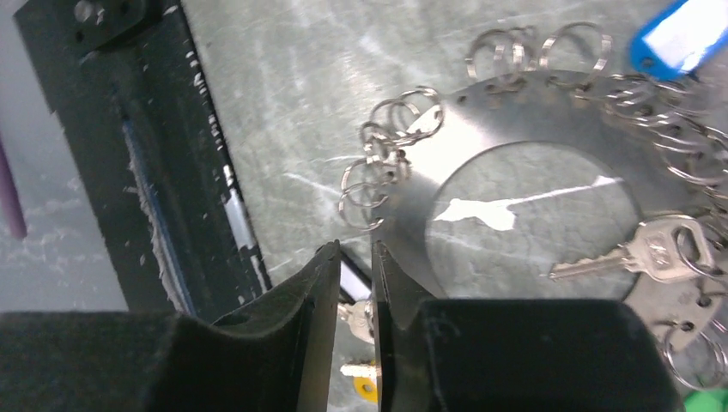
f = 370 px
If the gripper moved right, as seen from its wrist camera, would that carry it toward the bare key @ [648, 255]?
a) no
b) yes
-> b) yes
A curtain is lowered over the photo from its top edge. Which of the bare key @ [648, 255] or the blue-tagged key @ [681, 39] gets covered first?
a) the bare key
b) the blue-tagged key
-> b) the blue-tagged key
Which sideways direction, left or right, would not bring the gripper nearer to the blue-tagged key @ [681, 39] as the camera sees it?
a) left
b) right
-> a) left
